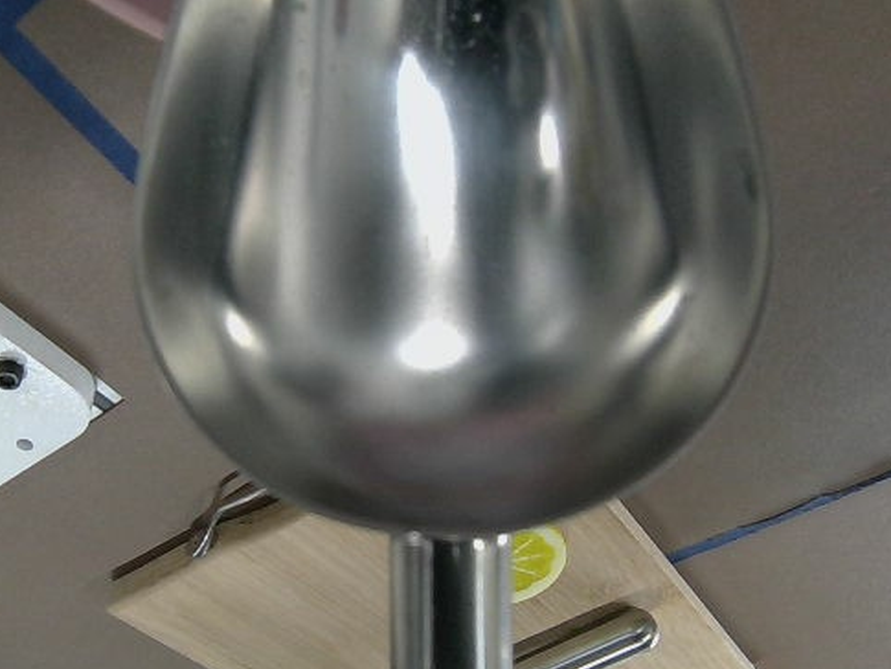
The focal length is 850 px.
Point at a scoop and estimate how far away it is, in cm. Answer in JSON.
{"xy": [452, 267], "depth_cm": 8.5}
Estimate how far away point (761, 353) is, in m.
0.358
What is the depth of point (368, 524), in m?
0.103
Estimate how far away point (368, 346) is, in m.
0.088
